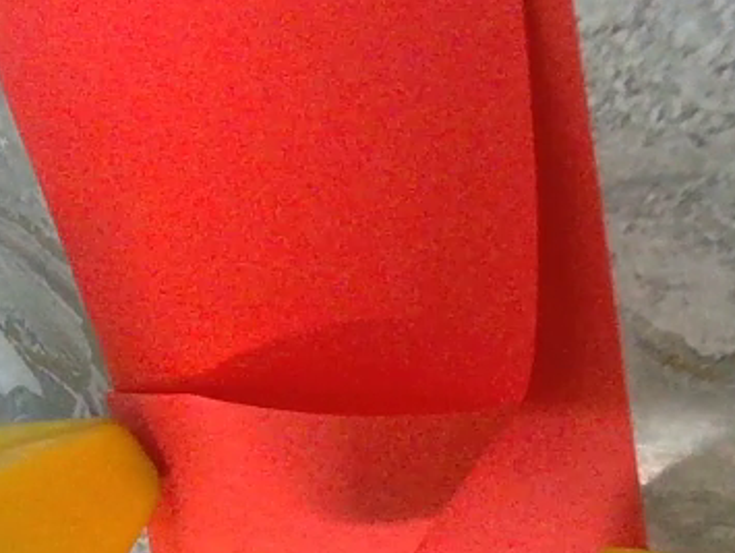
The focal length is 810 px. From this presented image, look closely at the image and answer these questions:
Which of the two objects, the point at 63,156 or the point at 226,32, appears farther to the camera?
the point at 63,156

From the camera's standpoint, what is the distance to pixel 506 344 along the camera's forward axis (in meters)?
0.093

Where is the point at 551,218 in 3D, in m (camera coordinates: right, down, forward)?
(0.020, -0.006, 0.084)

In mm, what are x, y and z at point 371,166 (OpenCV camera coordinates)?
(1, -13, 97)

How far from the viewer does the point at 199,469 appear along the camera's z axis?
142mm

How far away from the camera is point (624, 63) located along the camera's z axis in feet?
0.243

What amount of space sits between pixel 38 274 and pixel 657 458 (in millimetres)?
121

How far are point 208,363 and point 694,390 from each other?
0.078 metres

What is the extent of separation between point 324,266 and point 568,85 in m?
0.042

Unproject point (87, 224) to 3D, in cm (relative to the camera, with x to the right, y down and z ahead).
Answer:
(-4.7, -0.9, 14.1)

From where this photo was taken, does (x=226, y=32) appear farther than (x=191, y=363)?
No

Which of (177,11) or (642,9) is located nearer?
(642,9)

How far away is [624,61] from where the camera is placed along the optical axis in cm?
7.4

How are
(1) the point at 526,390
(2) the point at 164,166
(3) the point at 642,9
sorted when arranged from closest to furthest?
1. (3) the point at 642,9
2. (1) the point at 526,390
3. (2) the point at 164,166

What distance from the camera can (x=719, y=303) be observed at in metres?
0.076

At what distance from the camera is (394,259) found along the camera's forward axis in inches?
3.91

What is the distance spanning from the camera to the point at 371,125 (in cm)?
9.5

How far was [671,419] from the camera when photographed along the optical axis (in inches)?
3.30

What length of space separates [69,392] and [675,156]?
13.4 cm

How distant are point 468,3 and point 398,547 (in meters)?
0.077

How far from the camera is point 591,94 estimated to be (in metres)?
0.077

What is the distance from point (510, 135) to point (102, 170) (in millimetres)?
75

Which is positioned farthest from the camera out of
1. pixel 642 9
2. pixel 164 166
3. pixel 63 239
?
pixel 63 239
